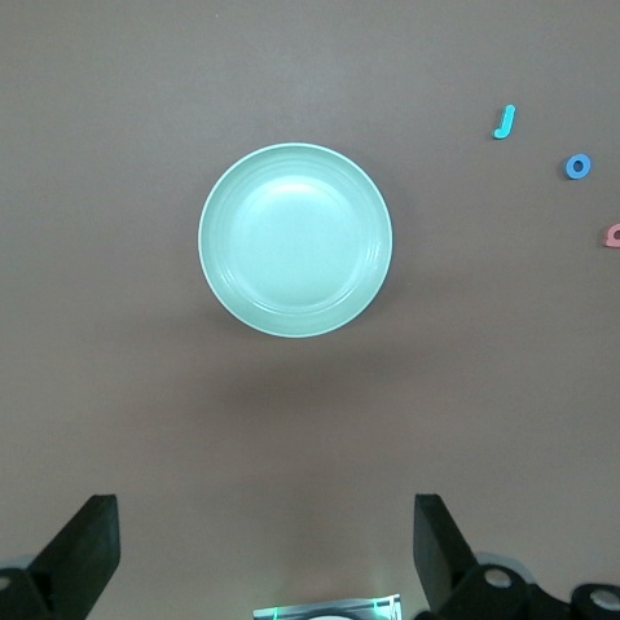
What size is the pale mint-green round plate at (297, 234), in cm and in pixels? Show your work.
True size ≈ 19.5 cm
Edges: (295, 144), (295, 337)
Size in pixels = 337 − 144 = 193 px
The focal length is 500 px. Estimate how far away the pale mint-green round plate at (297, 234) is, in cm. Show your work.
Depth = focal length × true size / size in pixels = 500 × 19.5 / 193 = 50.5 cm
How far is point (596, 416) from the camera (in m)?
0.59
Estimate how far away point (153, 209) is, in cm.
52.3
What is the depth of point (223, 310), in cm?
55.0
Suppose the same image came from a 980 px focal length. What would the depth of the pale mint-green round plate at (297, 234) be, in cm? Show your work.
Depth = focal length × true size / size in pixels = 980 × 19.5 / 193 = 99.0 cm
